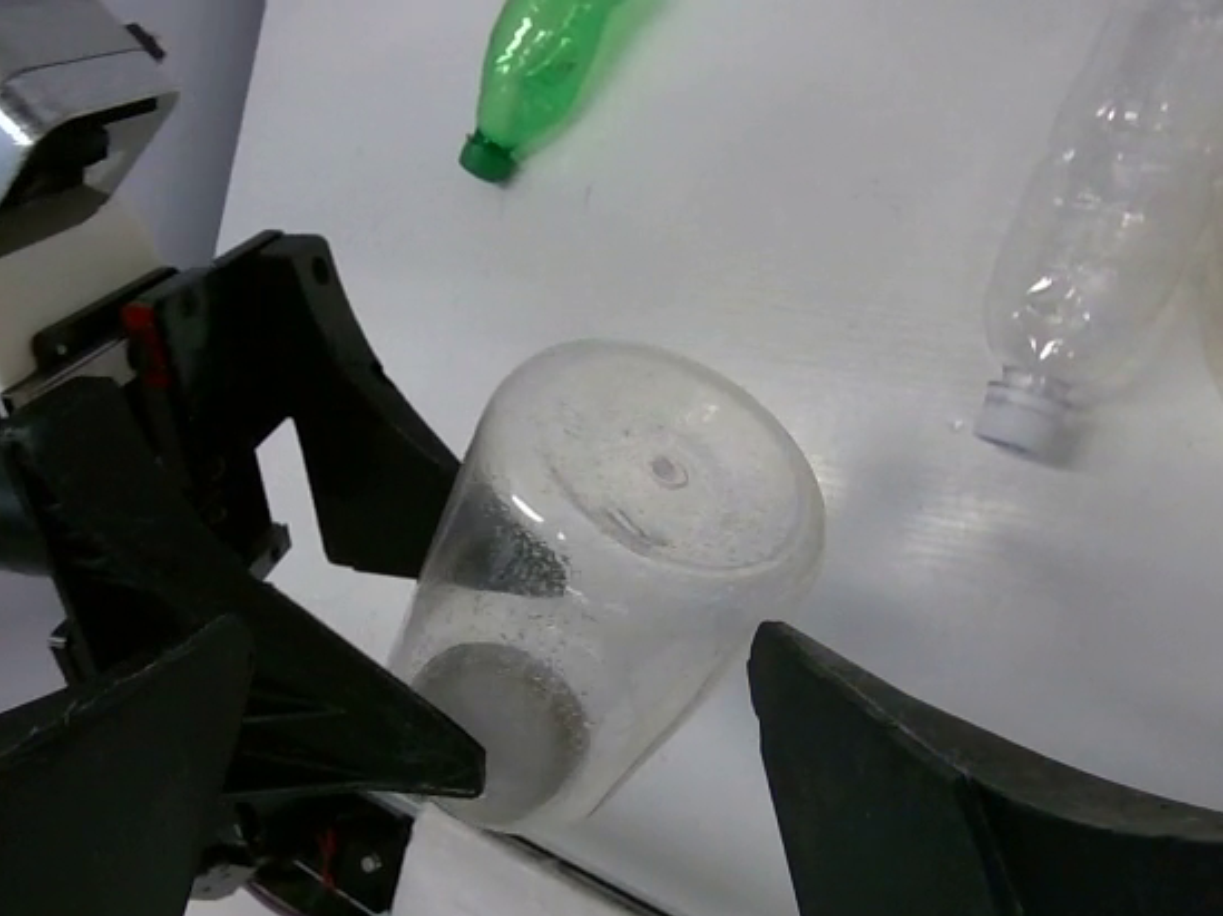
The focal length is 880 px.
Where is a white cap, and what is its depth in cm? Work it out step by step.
Pixel: (1023, 422)
Edges: (1014, 448), (1033, 391)
Size in pixels = sqrt((1033 - 1014)^2 + (448 - 391)^2) = 60 px
Actual size ≈ 2.3 cm
Depth = focal length * actual size / size in pixels = 880 * 2.3 / 60 = 33.7 cm
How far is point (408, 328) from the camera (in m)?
0.602
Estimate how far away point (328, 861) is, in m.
0.596
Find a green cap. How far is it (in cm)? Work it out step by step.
Pixel: (488, 161)
Edges: (463, 145), (510, 175)
Size in pixels = sqrt((510 - 463)^2 + (175 - 145)^2) = 56 px
Actual size ≈ 3.4 cm
Depth = focal length * actual size / size in pixels = 880 * 3.4 / 56 = 53.4 cm
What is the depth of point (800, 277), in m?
0.444
